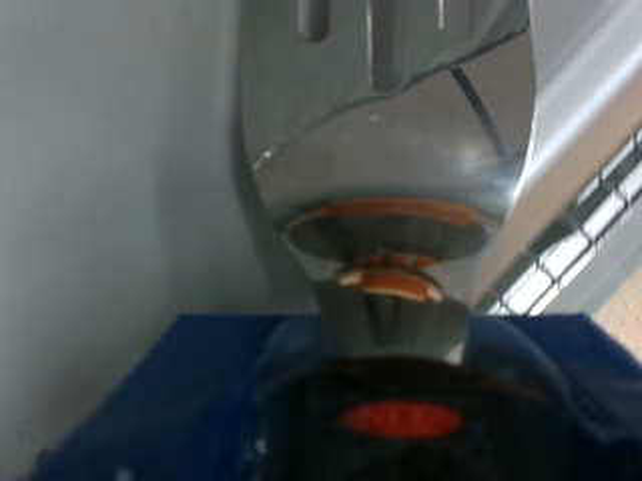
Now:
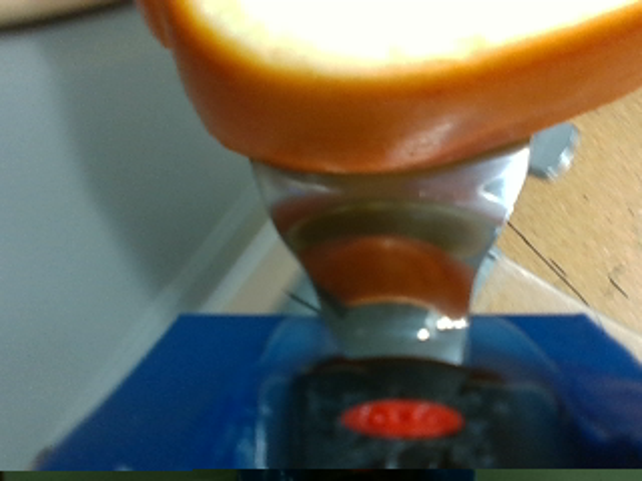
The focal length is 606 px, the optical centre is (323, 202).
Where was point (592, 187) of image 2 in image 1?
out of view
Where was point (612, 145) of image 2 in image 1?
out of view
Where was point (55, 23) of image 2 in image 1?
out of view
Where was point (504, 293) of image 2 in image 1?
out of view
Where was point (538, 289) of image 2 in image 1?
out of view
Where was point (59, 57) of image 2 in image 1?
out of view
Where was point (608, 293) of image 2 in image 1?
out of view
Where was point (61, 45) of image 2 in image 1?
out of view
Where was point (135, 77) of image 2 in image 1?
out of view
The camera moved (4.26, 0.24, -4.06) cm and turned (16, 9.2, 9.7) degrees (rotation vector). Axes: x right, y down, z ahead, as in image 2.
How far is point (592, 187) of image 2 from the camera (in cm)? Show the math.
Same point in image 1: out of view, so can't triangulate
Estimated depth ≈ 43.4 cm
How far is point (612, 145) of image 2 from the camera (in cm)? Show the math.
Same point in image 1: out of view, so can't triangulate
Estimated depth ≈ 44.9 cm
